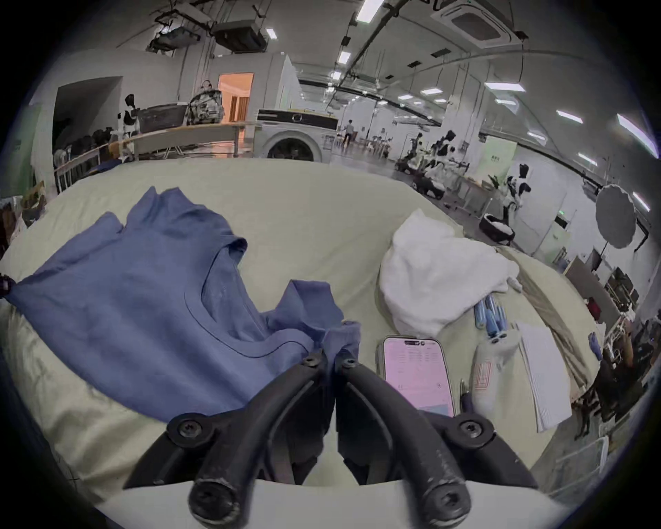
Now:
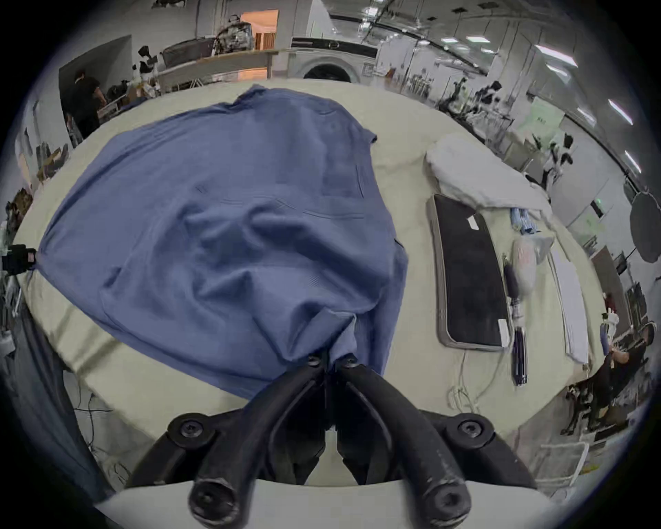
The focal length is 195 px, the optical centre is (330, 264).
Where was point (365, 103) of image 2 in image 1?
[321, 197]
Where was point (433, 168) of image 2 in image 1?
[385, 300]
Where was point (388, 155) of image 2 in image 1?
[337, 287]
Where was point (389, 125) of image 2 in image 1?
[343, 230]
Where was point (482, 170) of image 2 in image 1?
[441, 274]
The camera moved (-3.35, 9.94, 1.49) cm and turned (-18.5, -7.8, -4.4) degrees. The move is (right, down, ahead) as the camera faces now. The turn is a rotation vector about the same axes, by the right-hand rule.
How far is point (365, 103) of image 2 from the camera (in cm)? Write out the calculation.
In image 1: (321, 197)
Lens distortion: too large to triangulate
Depth by eye: about 38.9 cm
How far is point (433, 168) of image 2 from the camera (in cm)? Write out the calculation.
In image 1: (385, 300)
Lens distortion: too large to triangulate
Depth by eye: about 21.2 cm
